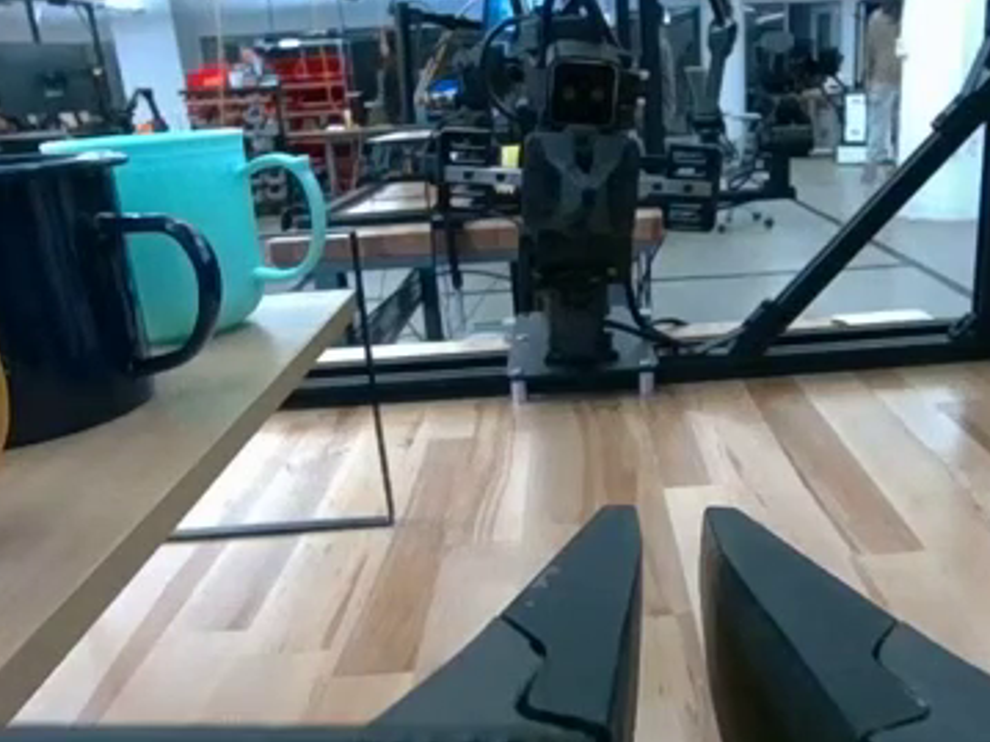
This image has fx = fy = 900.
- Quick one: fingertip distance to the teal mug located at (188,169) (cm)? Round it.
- 37 cm.
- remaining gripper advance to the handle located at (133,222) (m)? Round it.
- 0.22 m.
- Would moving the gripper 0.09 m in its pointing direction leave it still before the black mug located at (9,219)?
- Yes.
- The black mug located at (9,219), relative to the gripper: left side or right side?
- Left.
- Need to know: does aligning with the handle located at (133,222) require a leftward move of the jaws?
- Yes.
